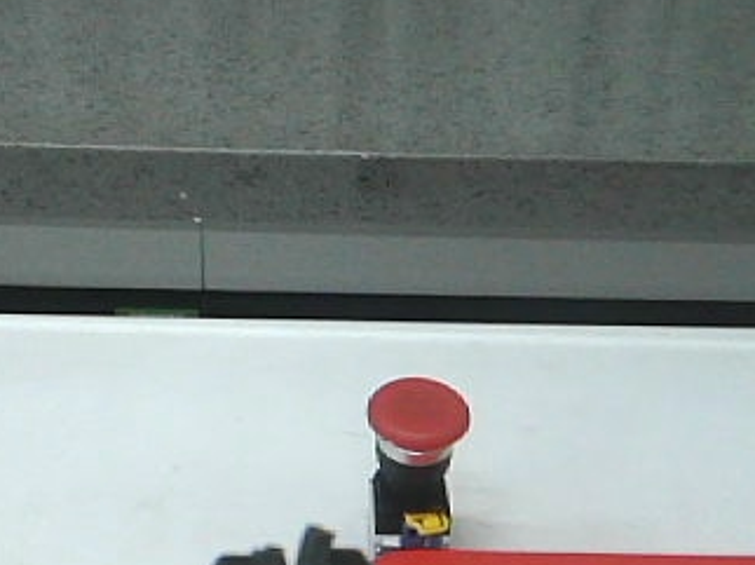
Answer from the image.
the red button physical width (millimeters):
37
